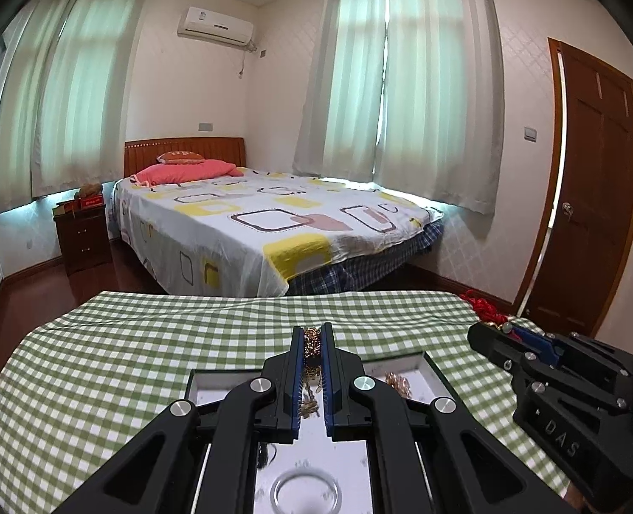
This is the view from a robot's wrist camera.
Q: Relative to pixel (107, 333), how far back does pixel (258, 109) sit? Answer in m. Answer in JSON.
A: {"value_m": 2.09}
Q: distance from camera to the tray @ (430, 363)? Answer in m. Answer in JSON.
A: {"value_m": 0.33}
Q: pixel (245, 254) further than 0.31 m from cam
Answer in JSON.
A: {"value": true}
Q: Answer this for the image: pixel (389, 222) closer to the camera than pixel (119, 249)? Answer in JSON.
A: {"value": true}
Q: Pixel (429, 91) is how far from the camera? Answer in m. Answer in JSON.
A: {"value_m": 1.33}
